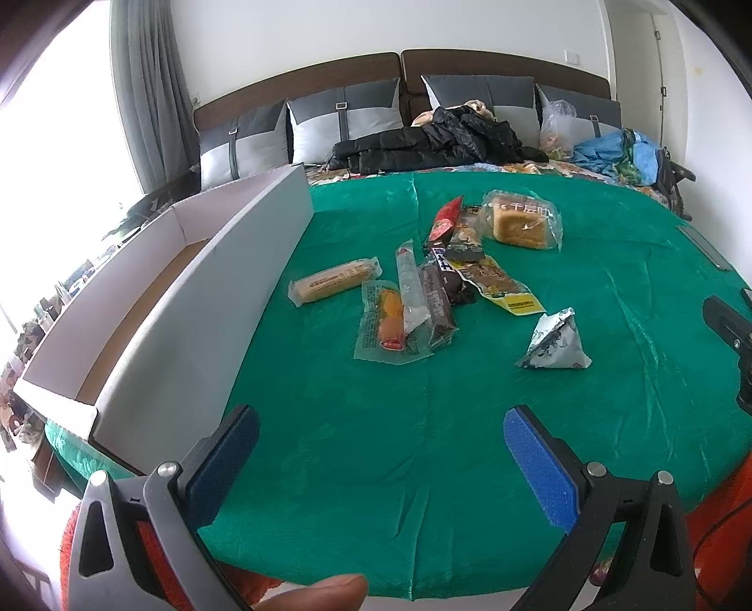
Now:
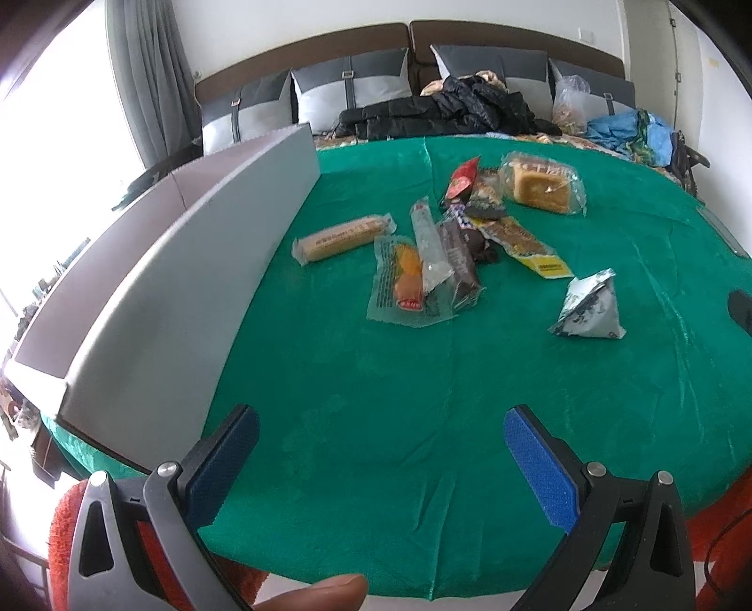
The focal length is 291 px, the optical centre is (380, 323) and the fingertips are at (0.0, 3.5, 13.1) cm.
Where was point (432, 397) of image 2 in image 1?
[409, 425]
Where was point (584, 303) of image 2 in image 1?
[548, 339]
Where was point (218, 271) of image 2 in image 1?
[223, 313]
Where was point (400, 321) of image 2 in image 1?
[383, 360]
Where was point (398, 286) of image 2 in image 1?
[381, 328]
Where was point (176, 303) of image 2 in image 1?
[188, 342]
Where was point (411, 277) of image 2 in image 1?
[393, 319]
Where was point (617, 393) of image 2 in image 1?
[579, 418]
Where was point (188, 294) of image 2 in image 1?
[198, 334]
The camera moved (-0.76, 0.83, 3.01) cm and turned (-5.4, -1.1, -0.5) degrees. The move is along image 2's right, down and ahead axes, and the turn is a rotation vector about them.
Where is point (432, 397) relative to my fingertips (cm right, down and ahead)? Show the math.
In image 1: (409, 425)
Lens distortion: small
Corrected for the turn = (409, 425) rotated by (5.4, 1.1, 0.5) degrees = (413, 396)
Disparity in x = 413 - 432 = -19 px
Pixels from centre = 413 - 380 = 33 px
Depth = (focal length * move right - pixels from centre * move ahead) / disparity = (291 * (-0.76) - 33 * 3.01) / (-19) = (-221.16 - 99.33) / (-19) = -320.49 / (-19) = 16.9 cm
Right of the camera ≈ 3.1 cm
Down from the camera ≈ 4.4 cm
Offset = (right, down, depth) - fingertips = (3.1, 4.4, 16.9) - (0.0, 3.5, 13.1) = (3.1, 0.9, 3.8) cm
Between the fingers? no
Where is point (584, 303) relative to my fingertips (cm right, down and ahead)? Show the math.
In image 1: (548, 339)
Lens distortion: too large to triangulate
Estimated depth ≈ 15.8 cm
Right of the camera ≈ 13.6 cm
Down from the camera ≈ -1.3 cm
Offset = (right, down, depth) - fingertips = (13.6, -1.3, 15.8) - (0.0, 3.5, 13.1) = (13.6, -4.8, 2.7) cm
Between the fingers? no
